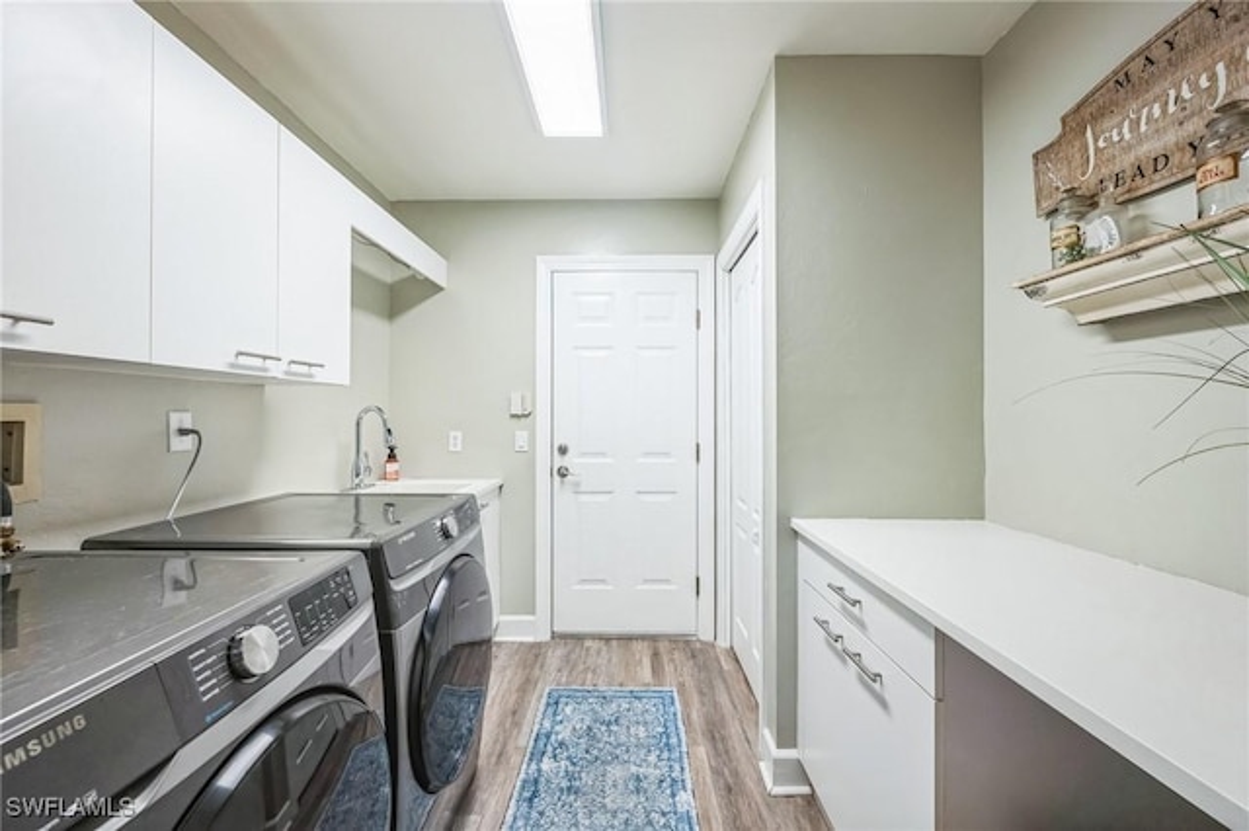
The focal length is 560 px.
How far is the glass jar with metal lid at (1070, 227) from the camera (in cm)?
134.4
